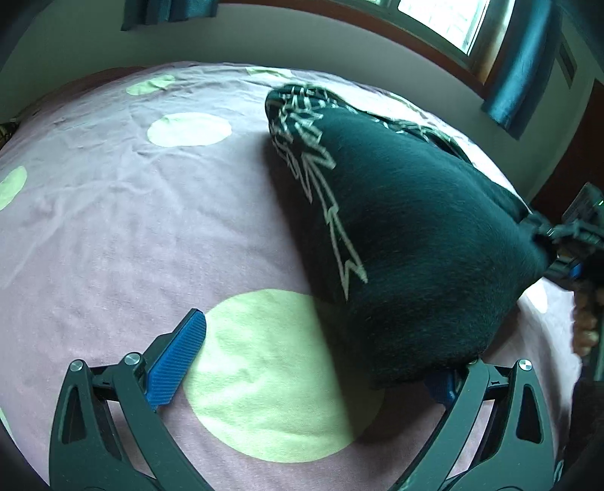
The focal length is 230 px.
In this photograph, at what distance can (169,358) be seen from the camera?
7.1 centimetres

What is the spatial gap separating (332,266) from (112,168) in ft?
0.695

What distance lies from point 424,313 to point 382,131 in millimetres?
96

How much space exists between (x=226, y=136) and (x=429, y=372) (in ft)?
0.849

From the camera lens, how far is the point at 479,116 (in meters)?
0.729

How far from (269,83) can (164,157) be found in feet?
0.965

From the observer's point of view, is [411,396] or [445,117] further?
[445,117]

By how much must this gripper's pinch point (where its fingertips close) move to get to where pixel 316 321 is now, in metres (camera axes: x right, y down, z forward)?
(0.009, 0.007, -0.006)

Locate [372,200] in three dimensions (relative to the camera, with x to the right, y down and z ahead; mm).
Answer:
(29, -19, 93)

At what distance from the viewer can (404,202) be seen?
83 mm

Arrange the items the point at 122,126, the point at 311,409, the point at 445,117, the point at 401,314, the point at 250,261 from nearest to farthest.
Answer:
the point at 401,314, the point at 311,409, the point at 250,261, the point at 122,126, the point at 445,117

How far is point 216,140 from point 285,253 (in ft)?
0.501

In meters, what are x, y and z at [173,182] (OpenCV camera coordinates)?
(-0.103, -0.052, 0.164)

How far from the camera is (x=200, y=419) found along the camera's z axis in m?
0.077

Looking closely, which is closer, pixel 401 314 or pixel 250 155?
pixel 401 314

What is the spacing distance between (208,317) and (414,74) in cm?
93.0

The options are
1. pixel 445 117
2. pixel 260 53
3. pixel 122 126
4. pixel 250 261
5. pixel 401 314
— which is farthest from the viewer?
pixel 445 117

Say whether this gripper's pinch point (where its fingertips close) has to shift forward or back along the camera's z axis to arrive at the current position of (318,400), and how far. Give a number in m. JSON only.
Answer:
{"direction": "back", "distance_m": 0.034}

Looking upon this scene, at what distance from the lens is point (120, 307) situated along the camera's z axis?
0.316ft

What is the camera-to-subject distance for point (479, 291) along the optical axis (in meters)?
0.061

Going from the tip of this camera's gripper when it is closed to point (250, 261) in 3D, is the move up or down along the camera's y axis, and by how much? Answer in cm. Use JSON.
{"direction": "up", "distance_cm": 2.6}

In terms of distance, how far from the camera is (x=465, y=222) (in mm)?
70

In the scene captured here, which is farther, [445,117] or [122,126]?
[445,117]

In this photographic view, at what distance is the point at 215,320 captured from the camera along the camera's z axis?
111 millimetres

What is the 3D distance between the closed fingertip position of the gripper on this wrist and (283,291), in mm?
14

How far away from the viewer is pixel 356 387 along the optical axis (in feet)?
0.342

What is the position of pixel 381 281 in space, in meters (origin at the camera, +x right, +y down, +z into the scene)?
(0.029, 0.013, 0.082)
